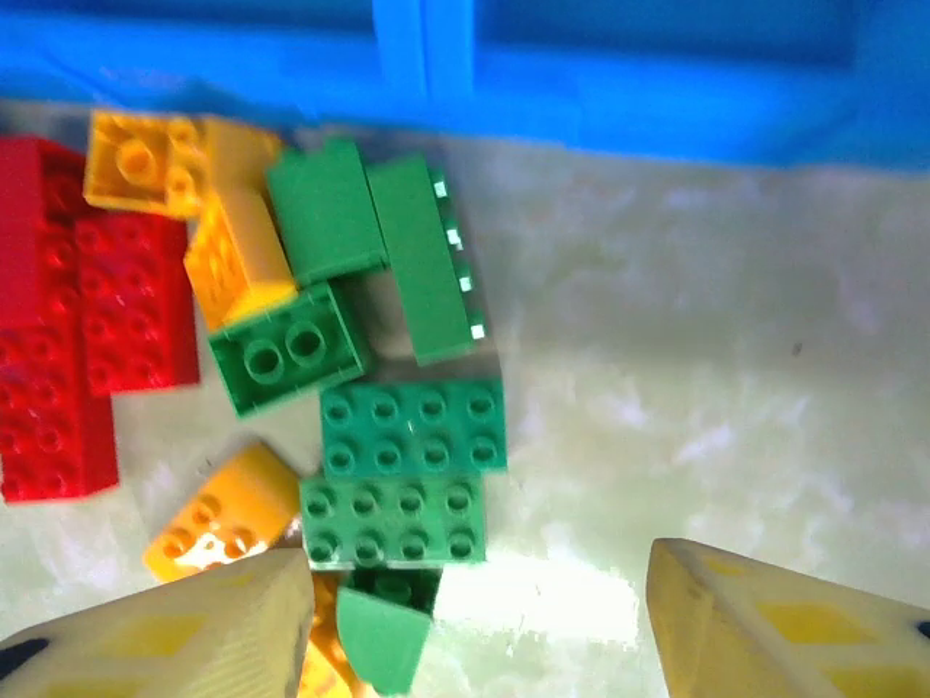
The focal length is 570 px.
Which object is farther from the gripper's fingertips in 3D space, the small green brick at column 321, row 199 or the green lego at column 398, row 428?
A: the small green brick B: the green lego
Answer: A: the small green brick
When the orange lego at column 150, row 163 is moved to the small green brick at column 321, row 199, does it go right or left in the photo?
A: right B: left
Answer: A: right
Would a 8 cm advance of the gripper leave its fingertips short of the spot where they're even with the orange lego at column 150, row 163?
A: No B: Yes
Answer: B: Yes
